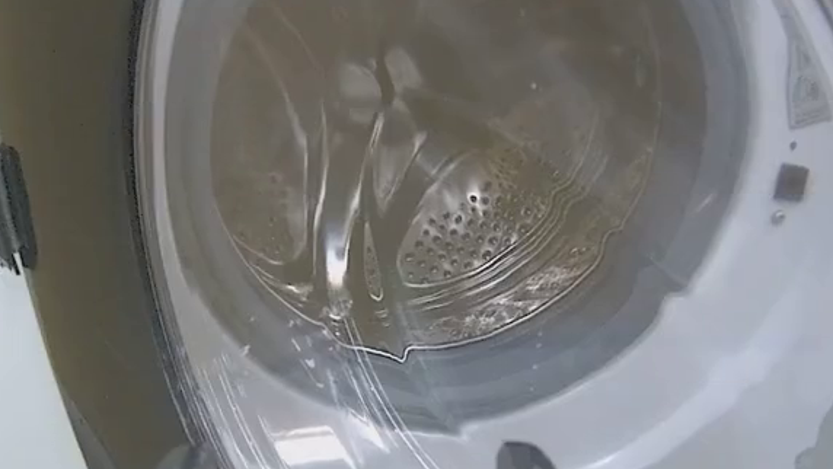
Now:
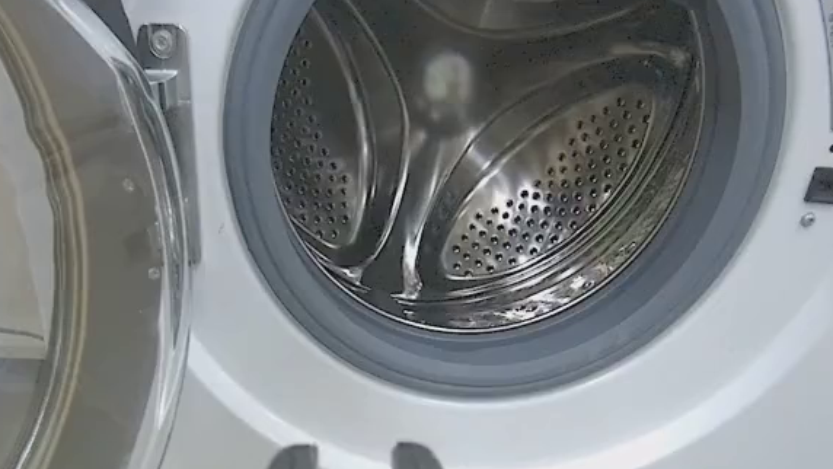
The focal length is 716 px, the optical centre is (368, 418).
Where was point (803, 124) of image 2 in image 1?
[766, 117]
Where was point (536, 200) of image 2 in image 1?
[485, 203]
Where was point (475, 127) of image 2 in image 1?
[423, 129]
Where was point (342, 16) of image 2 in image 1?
[272, 19]
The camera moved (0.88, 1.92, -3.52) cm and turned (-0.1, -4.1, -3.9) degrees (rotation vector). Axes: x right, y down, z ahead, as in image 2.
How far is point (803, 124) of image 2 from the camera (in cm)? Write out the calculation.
Same point in image 1: (766, 117)
Lens distortion: too large to triangulate
Depth by eye: about 42.1 cm
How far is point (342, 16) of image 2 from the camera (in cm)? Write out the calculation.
Same point in image 1: (272, 19)
Lens distortion: small
Without the rotation = (272, 19) rotated by (0.1, 4.1, 3.9) degrees = (351, 16)
Parallax in x = 351 - 342 = 9 px, too small to triangulate
Depth by eye: about 71.8 cm
